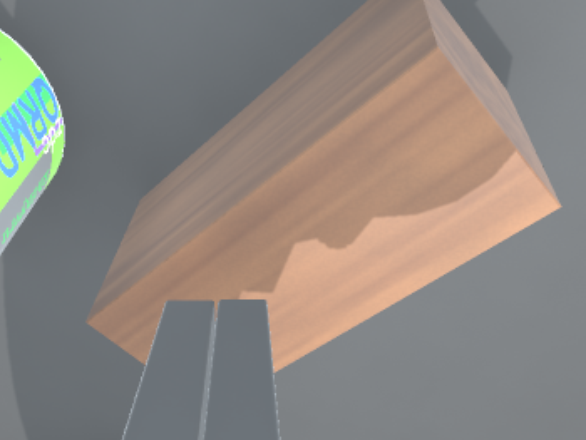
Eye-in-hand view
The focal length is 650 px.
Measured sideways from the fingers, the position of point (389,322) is 5.7 centimeters right.
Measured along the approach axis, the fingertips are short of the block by 1.9 centimeters.
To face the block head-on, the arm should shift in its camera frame up.
